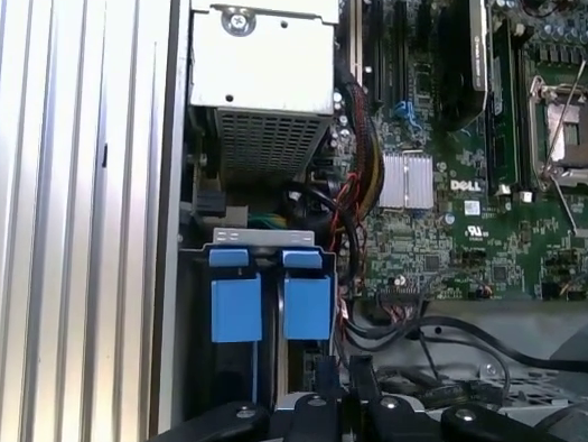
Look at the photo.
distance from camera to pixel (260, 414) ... 0.102 m
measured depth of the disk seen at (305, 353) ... 0.193 m
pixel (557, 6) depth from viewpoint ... 0.391 m
